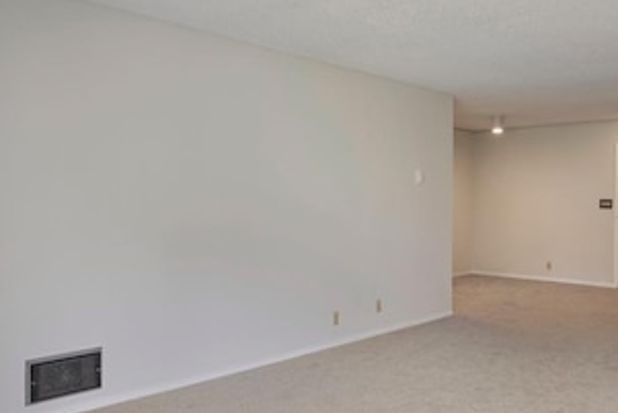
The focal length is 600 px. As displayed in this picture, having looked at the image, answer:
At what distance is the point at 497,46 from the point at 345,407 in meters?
2.81

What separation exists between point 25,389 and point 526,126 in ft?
25.0

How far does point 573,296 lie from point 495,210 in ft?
7.15

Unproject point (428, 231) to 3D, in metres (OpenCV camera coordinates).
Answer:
(1.26, 0.26, 6.18)

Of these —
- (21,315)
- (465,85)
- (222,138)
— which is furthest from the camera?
(465,85)

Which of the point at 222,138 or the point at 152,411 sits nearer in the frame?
the point at 152,411

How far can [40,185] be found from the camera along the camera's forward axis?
346 centimetres

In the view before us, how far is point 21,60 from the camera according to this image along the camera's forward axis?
3.39 metres

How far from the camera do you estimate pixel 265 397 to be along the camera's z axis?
3838 millimetres

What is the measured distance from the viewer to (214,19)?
3937mm

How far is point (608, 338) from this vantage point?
207 inches

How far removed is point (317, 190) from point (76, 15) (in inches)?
88.1

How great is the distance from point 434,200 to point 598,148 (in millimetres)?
3471

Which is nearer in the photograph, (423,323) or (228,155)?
(228,155)

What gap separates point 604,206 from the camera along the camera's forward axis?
815 cm

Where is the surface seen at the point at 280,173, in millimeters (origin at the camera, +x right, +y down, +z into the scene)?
(-212, -260, 4711)

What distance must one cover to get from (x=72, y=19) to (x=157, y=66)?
571mm

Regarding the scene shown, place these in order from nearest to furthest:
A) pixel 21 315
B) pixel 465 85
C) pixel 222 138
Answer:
1. pixel 21 315
2. pixel 222 138
3. pixel 465 85

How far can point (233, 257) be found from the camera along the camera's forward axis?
4397 mm

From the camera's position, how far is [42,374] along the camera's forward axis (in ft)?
11.4

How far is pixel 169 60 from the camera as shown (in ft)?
13.2

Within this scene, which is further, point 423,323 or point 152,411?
point 423,323

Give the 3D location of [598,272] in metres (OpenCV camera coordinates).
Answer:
(4.11, 0.93, 8.23)
